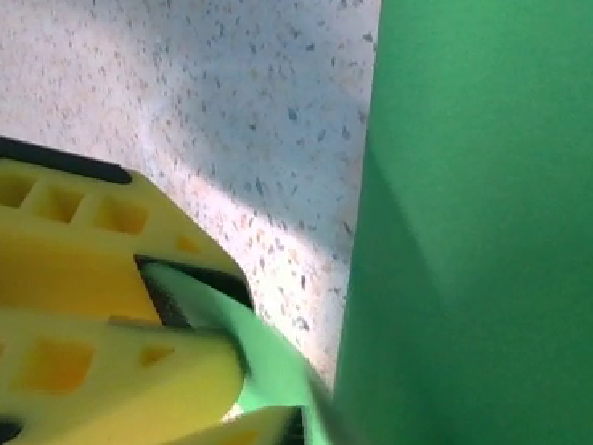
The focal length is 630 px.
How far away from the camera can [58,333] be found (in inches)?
4.28

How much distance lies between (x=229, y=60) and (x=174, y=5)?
0.037 meters

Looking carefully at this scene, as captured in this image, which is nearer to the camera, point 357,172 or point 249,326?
point 249,326

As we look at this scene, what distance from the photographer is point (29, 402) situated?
0.099 m

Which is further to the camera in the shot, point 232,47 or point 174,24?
point 174,24

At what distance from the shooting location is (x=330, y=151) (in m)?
0.144

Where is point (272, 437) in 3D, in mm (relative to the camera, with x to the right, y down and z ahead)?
(-3, 27, 81)

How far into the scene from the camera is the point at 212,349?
111mm

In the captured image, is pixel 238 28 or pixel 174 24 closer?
pixel 238 28

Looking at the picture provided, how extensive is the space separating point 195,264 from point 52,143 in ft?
0.819

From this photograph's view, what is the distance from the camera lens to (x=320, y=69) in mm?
142

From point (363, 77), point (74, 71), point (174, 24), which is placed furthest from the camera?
point (74, 71)

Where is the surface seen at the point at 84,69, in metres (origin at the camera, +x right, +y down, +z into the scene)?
(-0.091, -0.066, 0.283)

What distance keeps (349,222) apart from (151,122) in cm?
11.3

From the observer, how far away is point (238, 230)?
188mm

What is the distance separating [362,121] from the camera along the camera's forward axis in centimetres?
13.3

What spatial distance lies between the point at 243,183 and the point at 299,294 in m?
0.037

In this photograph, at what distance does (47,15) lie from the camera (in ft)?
1.039

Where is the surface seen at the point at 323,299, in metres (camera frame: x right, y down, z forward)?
(0.007, 0.019, 0.156)

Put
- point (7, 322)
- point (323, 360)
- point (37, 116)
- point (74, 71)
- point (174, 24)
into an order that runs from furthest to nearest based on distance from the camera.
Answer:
point (37, 116) > point (74, 71) > point (174, 24) > point (323, 360) > point (7, 322)

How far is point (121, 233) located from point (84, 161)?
2.4 centimetres

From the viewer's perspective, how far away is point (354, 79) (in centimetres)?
13.3

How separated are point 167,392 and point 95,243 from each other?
37 millimetres
